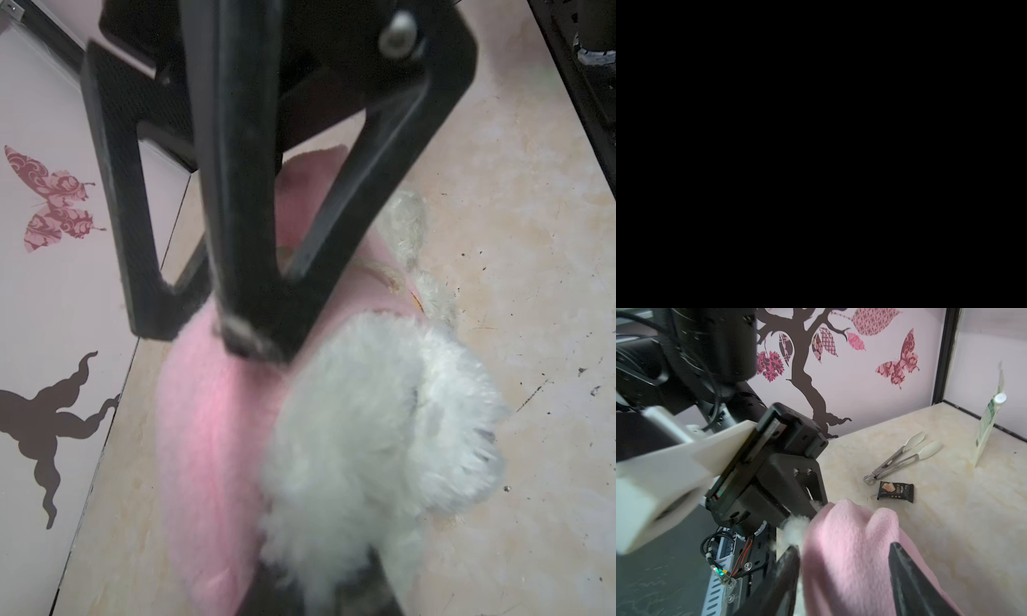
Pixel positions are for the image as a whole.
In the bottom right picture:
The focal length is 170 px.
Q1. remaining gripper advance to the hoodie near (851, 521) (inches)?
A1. 0.7

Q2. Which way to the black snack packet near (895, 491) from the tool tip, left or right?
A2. right

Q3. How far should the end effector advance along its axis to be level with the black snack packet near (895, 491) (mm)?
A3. 268

